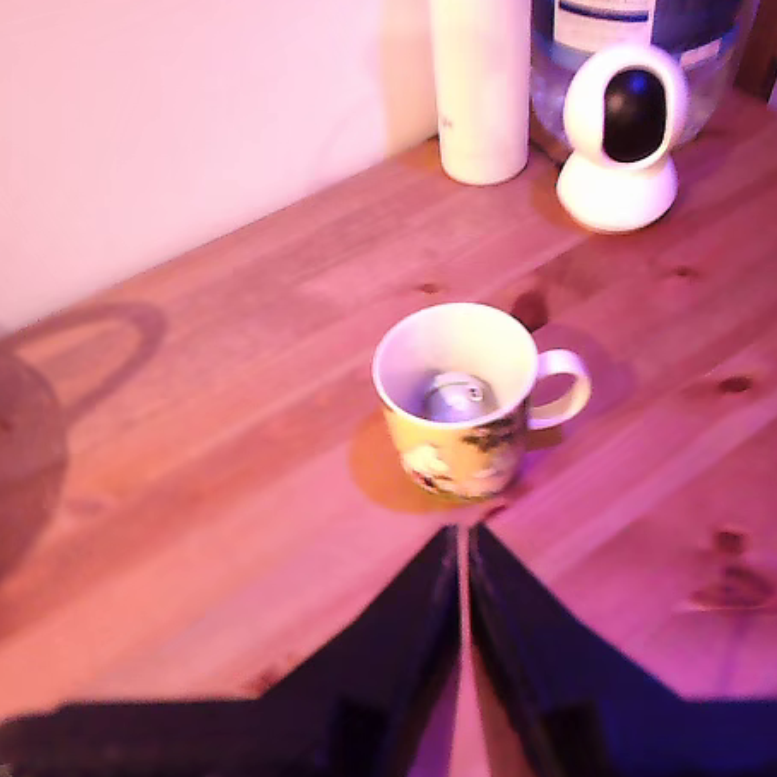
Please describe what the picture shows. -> A black gripper points towards a patterned mug holding a small silvery object on a wooden table, with a white rounded device, a white cylinder and a clear labelled container behind it.
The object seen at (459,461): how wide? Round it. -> 0.09 meters
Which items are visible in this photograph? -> Mug with a small silvery object inside, white camera-like device, white cylinder, clear container, wooden table, black gripper
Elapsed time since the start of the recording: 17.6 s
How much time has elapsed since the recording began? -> 17.6 s
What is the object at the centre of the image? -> A mug with a patterned exterior
